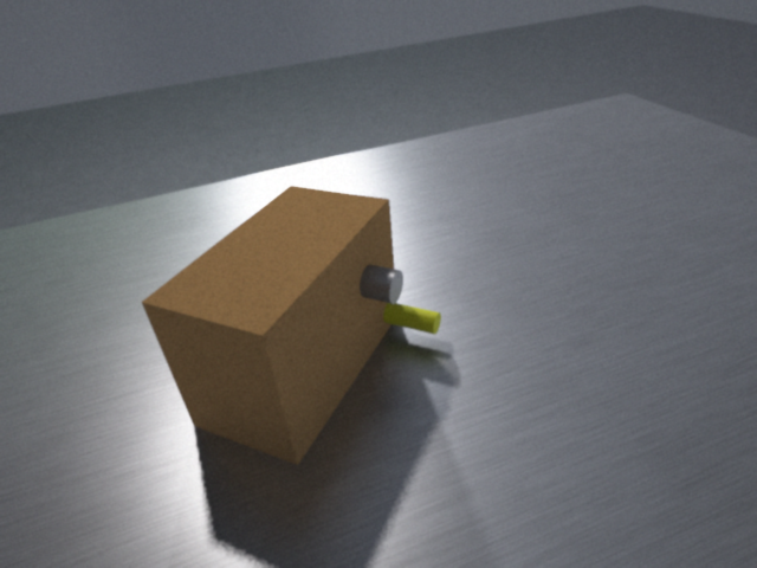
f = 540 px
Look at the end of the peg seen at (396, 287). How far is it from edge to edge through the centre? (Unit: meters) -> 0.017
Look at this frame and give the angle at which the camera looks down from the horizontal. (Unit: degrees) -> 36
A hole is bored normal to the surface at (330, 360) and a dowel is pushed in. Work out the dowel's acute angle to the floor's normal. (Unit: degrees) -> 90
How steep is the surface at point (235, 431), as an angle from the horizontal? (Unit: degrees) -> 90
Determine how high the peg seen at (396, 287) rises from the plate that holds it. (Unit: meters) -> 0.016
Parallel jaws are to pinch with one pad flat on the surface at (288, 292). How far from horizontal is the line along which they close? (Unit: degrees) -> 90
